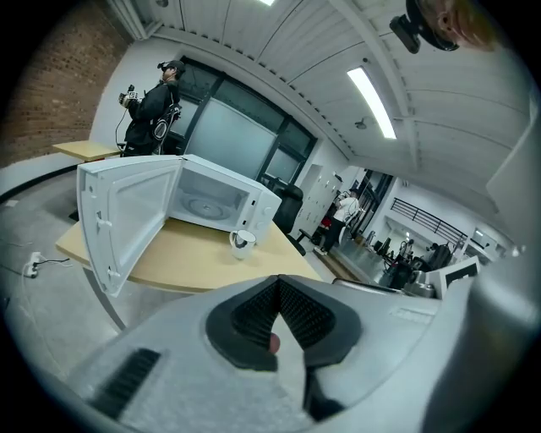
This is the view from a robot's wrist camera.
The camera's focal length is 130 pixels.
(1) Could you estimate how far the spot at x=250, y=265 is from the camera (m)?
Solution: Around 0.470 meters.
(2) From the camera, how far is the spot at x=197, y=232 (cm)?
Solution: Somewhere near 47.3 centimeters.
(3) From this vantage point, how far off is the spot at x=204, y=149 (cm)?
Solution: Depth: 220.8 centimeters.
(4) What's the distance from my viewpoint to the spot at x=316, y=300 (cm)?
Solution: 6.7 centimeters from the camera.
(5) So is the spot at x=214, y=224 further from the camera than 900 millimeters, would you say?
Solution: No
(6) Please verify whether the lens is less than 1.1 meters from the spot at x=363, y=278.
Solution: No
